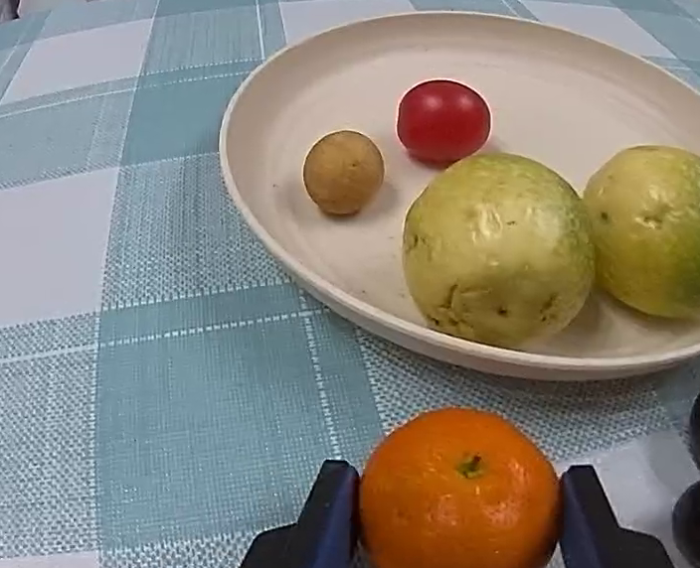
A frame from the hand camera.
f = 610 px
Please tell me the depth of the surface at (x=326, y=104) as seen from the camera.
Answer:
26.7 cm
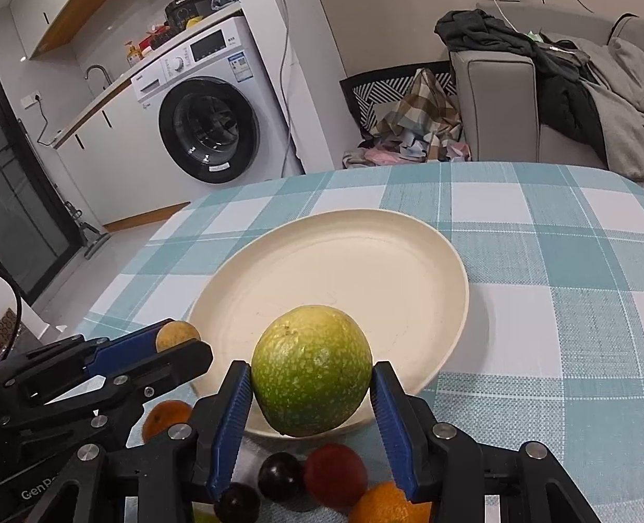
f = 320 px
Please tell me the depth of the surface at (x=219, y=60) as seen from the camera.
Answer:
97.6 cm
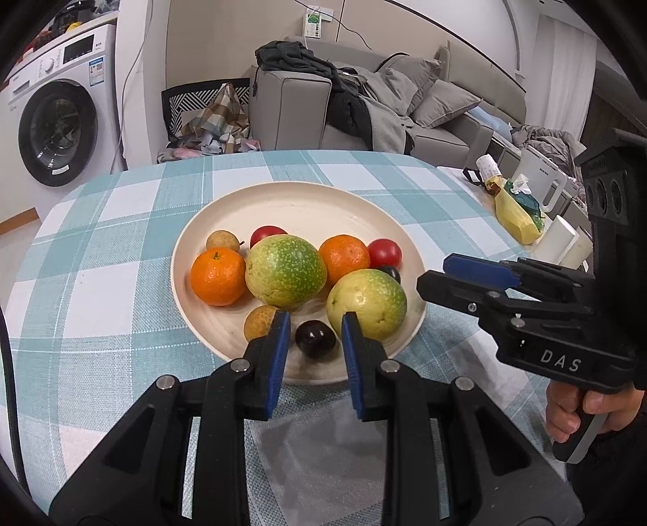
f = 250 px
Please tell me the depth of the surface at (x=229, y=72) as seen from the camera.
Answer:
120.0 cm
